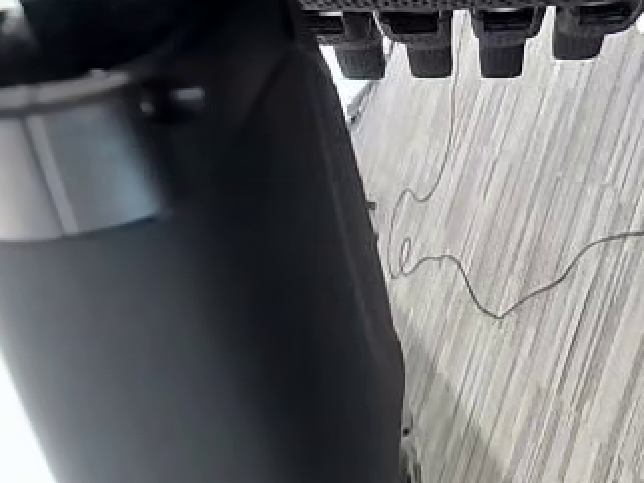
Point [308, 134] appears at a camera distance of 62 millimetres.
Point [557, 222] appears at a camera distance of 1483 millimetres.
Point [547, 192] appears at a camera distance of 1569 millimetres.
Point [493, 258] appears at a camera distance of 1826 millimetres.
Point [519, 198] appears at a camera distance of 1733 millimetres.
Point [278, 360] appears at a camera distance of 64 millimetres.
